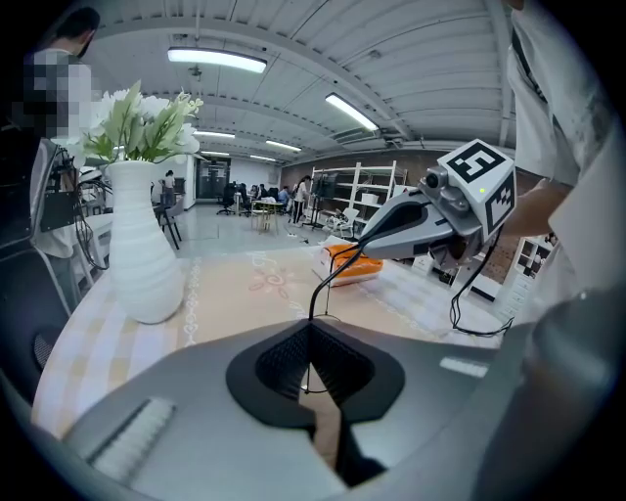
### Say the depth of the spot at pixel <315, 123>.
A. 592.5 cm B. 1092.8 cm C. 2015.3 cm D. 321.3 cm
D

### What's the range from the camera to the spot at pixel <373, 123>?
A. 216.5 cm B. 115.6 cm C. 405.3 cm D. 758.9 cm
A

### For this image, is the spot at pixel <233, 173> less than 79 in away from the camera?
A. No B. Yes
A

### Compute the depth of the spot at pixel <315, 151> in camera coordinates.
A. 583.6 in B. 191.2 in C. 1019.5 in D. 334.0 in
B

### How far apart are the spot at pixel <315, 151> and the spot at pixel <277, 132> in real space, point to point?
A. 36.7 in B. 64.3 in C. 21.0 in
B

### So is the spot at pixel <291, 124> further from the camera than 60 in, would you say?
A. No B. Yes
B

